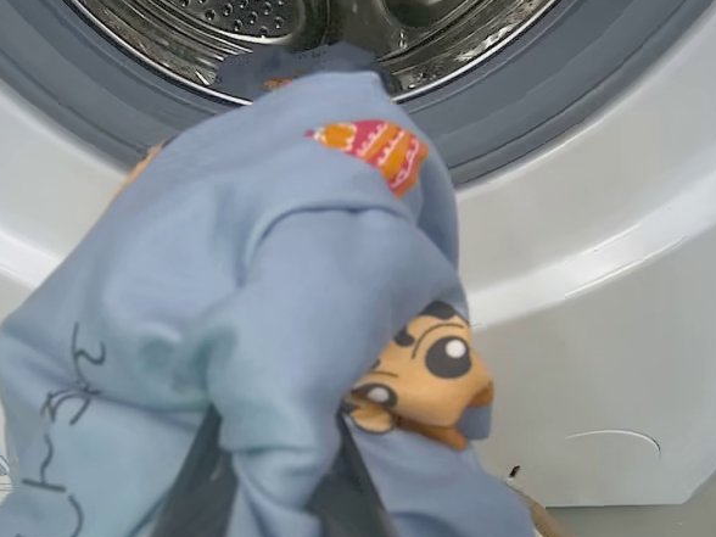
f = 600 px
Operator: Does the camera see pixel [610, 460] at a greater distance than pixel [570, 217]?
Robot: yes
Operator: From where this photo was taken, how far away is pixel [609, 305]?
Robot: Pixel [609, 305] sits about 306 millimeters away.
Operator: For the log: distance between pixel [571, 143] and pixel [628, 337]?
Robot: The distance is about 120 millimeters.
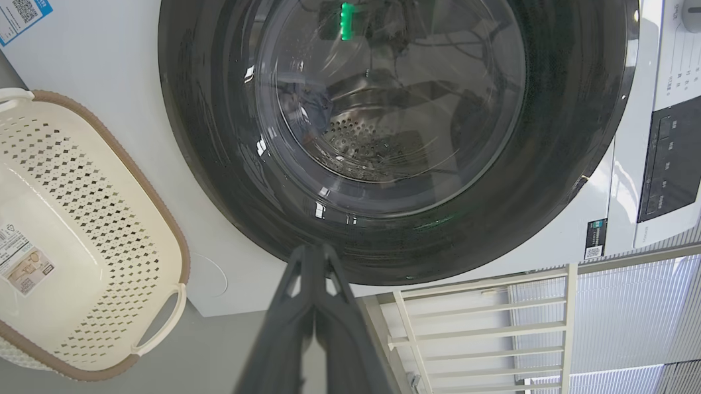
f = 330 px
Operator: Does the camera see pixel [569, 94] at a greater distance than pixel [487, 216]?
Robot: no
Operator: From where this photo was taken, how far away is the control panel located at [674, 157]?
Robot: The control panel located at [674, 157] sits about 362 millimeters away.
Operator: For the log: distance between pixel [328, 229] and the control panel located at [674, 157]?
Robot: The distance is about 393 millimeters.
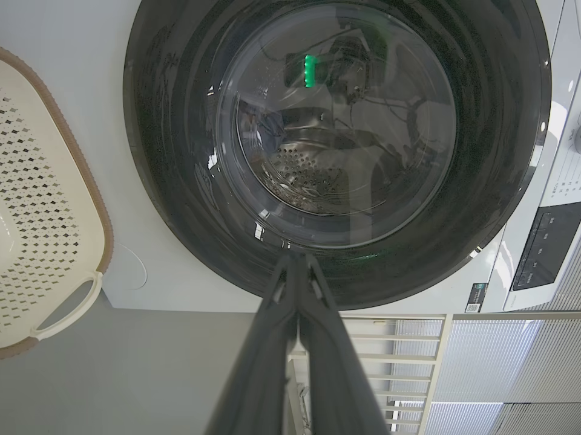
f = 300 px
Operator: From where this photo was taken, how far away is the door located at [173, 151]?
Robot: The door located at [173, 151] sits about 337 millimeters away.
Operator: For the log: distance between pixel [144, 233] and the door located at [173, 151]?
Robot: The distance is about 171 millimeters.
